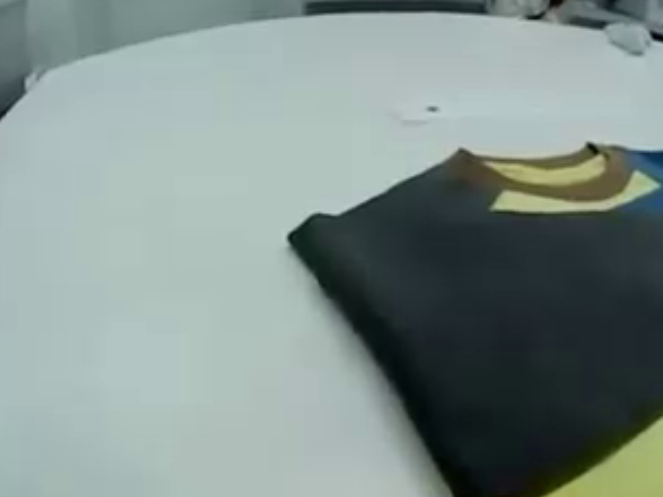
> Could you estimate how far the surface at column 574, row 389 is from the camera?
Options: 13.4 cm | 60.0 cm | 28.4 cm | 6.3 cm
13.4 cm
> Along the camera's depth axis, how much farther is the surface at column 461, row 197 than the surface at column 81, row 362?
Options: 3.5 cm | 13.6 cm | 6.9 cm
6.9 cm
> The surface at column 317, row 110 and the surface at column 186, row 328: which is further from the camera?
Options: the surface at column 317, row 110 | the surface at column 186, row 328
the surface at column 317, row 110
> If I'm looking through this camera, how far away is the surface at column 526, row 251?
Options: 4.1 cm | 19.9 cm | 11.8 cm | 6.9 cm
19.9 cm
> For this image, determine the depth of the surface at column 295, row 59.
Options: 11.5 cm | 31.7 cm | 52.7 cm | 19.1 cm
52.7 cm
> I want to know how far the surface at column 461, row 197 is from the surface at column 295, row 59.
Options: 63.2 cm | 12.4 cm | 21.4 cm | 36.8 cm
36.8 cm
